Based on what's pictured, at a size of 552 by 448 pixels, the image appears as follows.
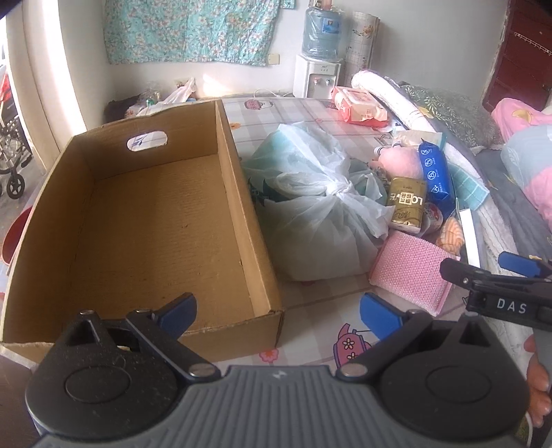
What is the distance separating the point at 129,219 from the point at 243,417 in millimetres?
397

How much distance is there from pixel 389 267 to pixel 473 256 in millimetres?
150

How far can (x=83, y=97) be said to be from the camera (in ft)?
3.570

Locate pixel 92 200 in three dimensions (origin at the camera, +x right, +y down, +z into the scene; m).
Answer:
(-0.343, -0.066, 0.383)

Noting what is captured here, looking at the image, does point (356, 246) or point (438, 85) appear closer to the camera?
point (356, 246)

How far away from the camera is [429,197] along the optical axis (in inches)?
14.38

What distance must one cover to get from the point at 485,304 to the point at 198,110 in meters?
0.466

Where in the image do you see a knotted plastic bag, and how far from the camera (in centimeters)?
[311,214], 27.9 centimeters

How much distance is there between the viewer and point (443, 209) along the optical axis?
35.0 centimetres

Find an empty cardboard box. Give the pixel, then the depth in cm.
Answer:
[152,221], 36.2 cm

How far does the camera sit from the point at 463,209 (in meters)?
0.323

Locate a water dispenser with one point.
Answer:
(317,72)

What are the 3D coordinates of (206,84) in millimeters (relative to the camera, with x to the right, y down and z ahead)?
(-560, -1168, 1699)

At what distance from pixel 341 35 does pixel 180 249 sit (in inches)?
74.64

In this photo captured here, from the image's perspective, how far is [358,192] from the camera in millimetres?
314

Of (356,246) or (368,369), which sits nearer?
(368,369)

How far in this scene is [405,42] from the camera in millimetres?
1506

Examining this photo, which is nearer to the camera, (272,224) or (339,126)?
(272,224)

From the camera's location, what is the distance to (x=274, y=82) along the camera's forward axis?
1790 mm

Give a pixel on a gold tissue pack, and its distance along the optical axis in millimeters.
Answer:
(407, 203), 315 millimeters

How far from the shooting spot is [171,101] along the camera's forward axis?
1448 millimetres
